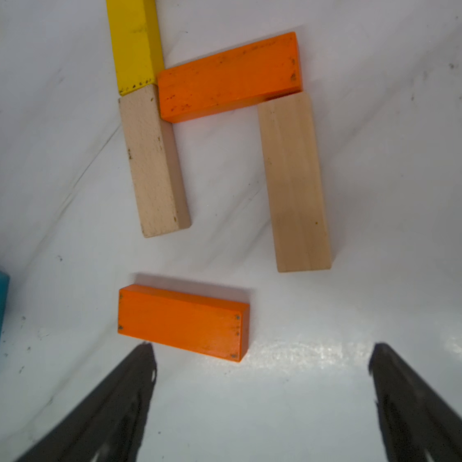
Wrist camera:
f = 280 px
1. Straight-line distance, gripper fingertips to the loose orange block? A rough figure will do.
9 cm
